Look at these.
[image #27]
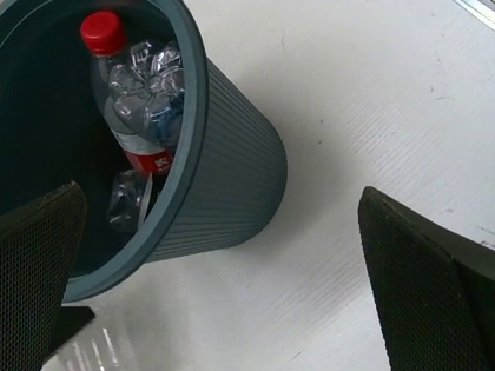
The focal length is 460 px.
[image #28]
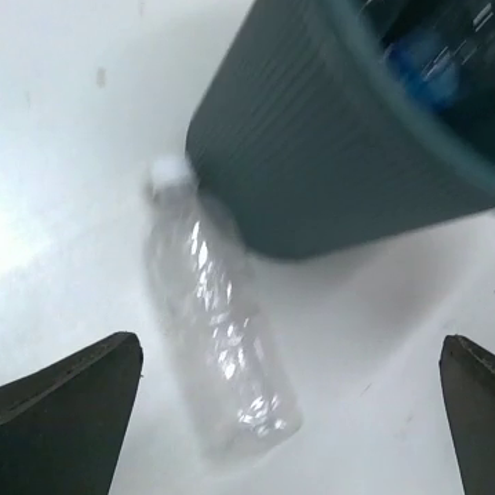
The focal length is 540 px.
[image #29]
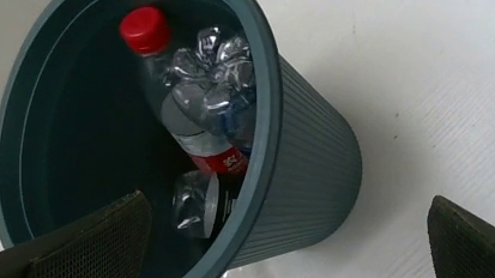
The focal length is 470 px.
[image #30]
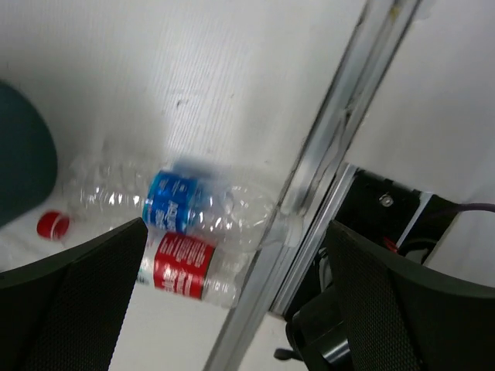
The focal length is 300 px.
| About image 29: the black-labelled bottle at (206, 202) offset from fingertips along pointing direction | 13.2 cm |
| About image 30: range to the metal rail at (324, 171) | 31.3 cm |
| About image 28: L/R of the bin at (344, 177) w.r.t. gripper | Right |
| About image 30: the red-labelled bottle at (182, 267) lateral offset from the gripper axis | 5.7 cm left |
